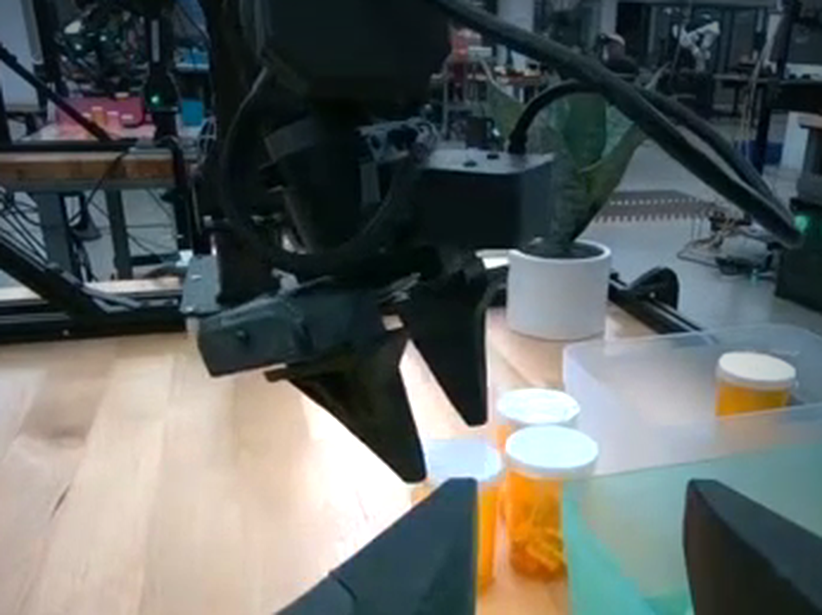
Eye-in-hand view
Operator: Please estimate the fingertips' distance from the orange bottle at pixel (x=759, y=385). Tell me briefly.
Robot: 39.1 cm.
